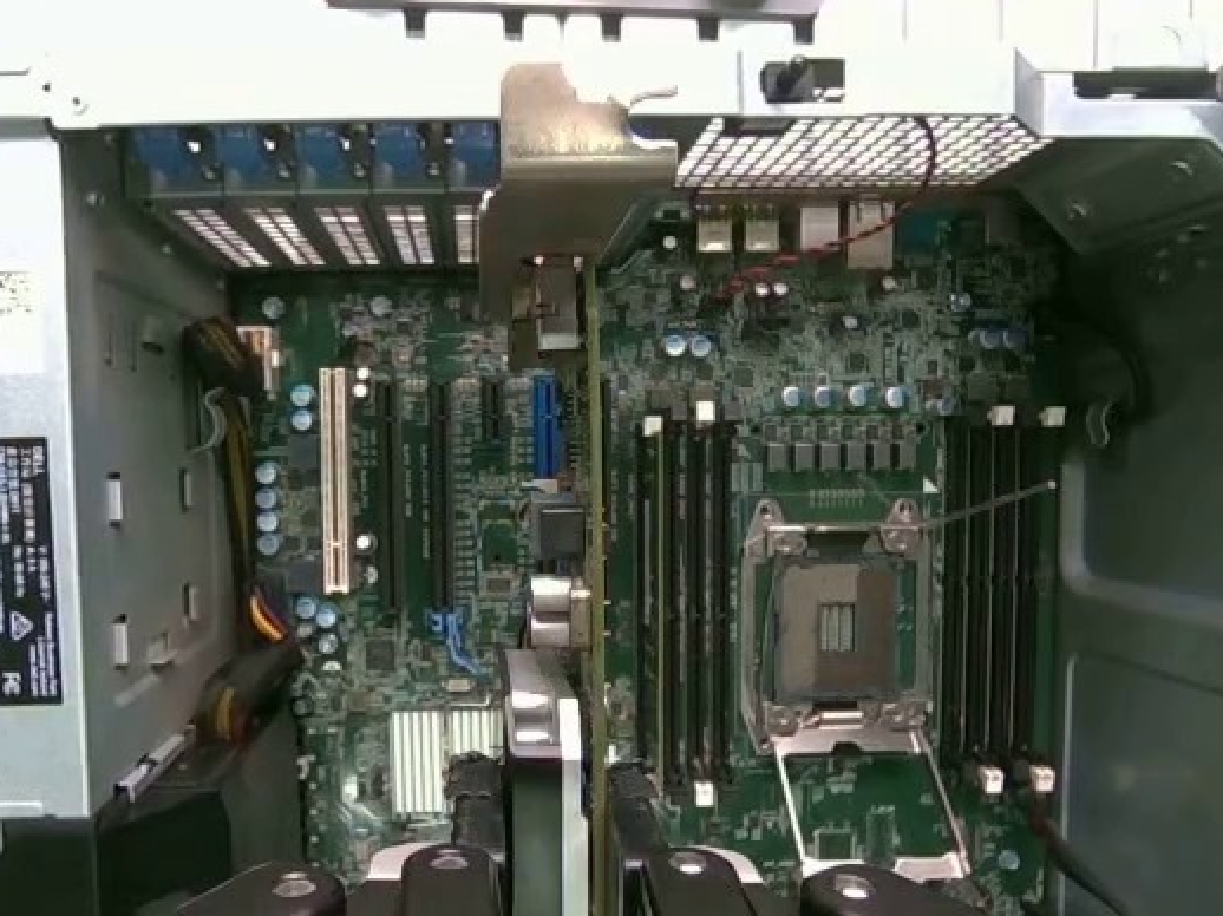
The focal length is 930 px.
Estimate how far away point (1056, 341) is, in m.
0.37
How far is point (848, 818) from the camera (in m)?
0.38
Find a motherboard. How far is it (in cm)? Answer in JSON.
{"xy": [825, 452], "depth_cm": 36.5}
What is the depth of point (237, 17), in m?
0.37
